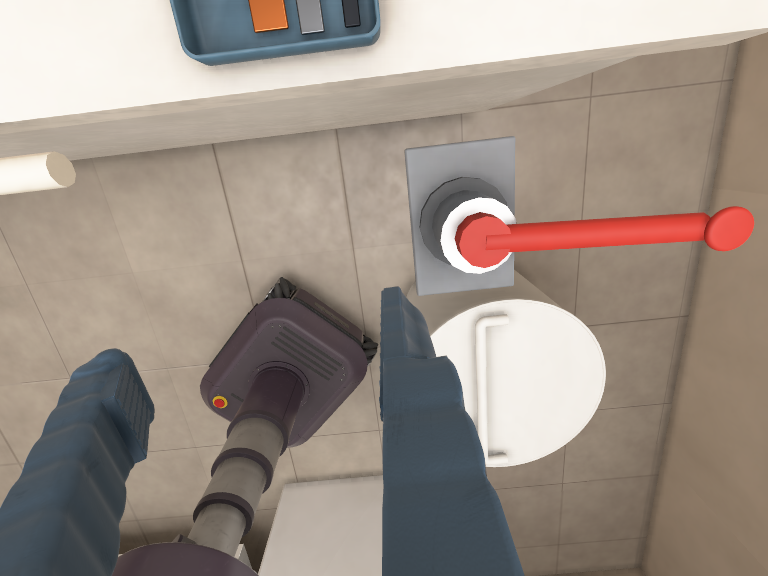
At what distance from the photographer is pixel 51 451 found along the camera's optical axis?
4.40 inches

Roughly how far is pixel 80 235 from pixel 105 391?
1.44 m

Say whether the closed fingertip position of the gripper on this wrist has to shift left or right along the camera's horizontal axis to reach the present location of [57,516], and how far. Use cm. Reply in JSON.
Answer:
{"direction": "left", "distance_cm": 7.9}

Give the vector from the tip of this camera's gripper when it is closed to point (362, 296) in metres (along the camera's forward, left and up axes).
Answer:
(1.134, 0.077, -0.013)

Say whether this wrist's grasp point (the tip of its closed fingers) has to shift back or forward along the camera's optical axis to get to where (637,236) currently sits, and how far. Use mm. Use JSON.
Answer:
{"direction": "forward", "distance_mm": 60}

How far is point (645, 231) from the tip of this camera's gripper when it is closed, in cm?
19.1

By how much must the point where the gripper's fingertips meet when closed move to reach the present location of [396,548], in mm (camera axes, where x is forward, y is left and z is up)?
(-130, -1, -27)

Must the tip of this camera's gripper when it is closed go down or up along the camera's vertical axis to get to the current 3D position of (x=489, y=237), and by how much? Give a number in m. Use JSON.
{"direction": "up", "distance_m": 0.051}

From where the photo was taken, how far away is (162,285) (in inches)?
51.49

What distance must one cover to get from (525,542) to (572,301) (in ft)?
4.01

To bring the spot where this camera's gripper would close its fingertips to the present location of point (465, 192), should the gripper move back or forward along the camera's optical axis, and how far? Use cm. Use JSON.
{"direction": "forward", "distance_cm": 10.3}

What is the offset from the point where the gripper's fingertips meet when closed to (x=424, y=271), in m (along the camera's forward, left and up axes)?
(0.149, -0.036, 0.032)

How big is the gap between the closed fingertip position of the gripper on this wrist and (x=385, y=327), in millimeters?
48

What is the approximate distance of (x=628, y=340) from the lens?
1395mm

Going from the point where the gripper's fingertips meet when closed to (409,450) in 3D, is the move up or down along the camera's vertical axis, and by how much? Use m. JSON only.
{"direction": "down", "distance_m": 0.019}

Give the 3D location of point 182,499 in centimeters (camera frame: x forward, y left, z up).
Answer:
(165.7, 88.7, -93.1)

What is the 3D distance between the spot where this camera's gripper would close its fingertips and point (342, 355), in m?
1.02

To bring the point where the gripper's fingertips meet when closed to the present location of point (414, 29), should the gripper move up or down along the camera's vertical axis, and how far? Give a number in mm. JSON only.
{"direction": "up", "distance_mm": 211}

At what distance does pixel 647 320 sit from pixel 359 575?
1.33m

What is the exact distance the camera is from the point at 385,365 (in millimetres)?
118
